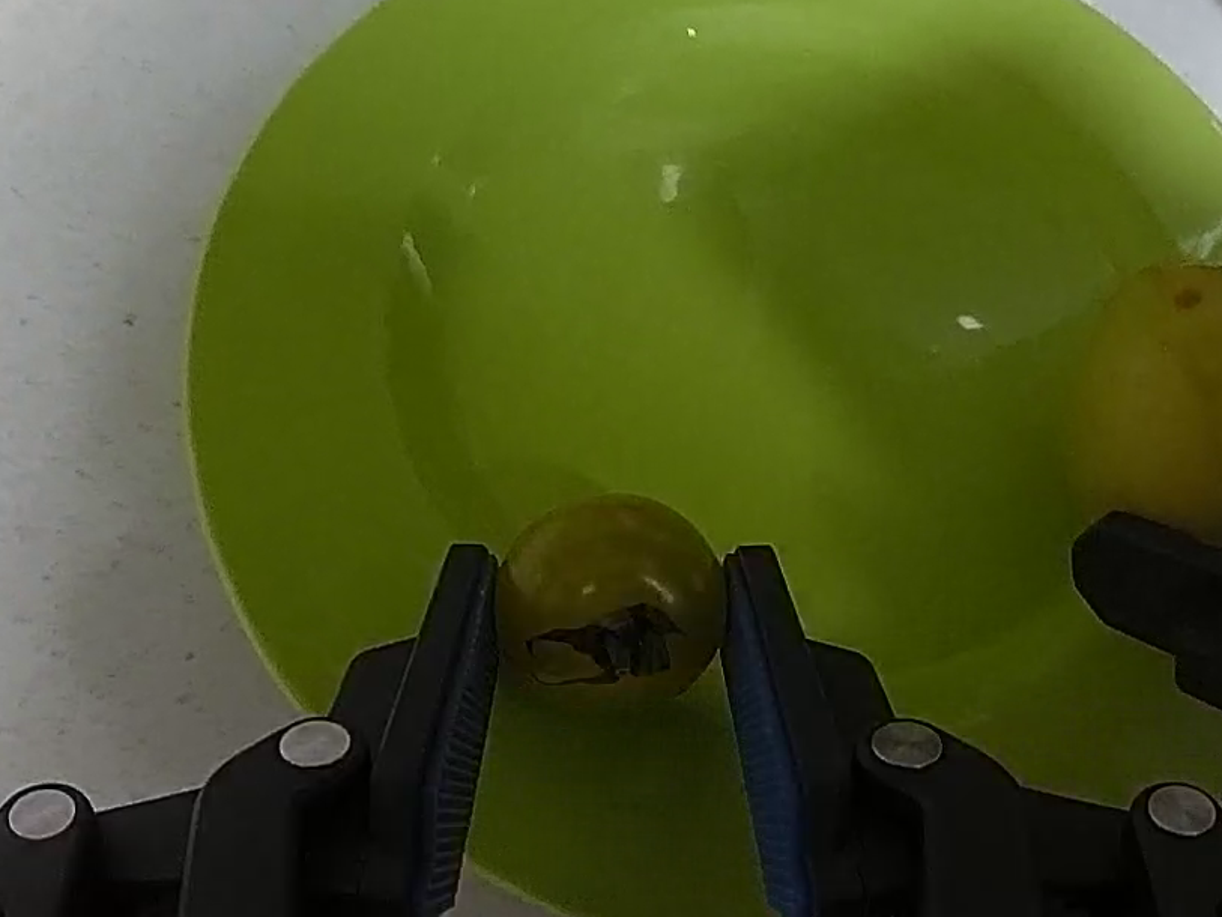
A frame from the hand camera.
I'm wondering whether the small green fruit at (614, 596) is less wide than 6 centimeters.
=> Yes.
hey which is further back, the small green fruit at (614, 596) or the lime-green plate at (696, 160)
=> The lime-green plate sits farther back.
